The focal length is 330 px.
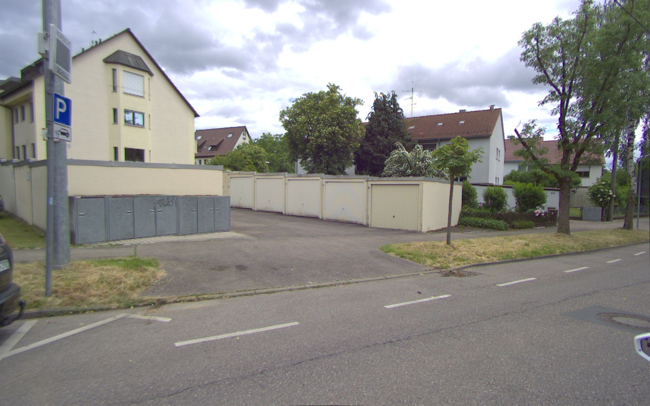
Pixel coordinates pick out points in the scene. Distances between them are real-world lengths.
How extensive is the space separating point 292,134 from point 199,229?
16.2 metres

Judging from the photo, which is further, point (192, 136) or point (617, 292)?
point (192, 136)

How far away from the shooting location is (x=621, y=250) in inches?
481

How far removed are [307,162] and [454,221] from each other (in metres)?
11.8

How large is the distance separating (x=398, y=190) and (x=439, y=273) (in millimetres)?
8560

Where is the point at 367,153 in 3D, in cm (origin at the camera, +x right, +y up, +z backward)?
(324, 410, -2706)

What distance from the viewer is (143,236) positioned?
1012 centimetres

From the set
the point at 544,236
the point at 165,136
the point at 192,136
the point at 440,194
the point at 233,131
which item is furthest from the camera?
the point at 233,131

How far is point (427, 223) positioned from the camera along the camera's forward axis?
52.9 ft

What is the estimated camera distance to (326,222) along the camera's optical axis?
1686cm

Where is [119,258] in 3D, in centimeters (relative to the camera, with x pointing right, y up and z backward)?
(-441, -108, -706)

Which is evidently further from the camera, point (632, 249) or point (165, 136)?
point (165, 136)

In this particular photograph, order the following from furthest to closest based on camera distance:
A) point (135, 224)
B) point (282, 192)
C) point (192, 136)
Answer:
point (192, 136), point (282, 192), point (135, 224)

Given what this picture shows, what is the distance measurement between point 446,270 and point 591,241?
9.20 meters

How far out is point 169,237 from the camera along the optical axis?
10.3 meters

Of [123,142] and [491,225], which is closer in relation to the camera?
[491,225]

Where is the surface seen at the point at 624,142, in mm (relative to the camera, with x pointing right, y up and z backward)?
(16705, 3393, -18760)

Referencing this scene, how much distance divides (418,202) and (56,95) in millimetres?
13343

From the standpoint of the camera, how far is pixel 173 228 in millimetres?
10875

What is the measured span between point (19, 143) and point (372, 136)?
86.3 feet

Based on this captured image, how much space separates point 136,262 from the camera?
662 centimetres

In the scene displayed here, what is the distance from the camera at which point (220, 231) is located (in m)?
11.9

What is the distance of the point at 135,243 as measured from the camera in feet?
29.8
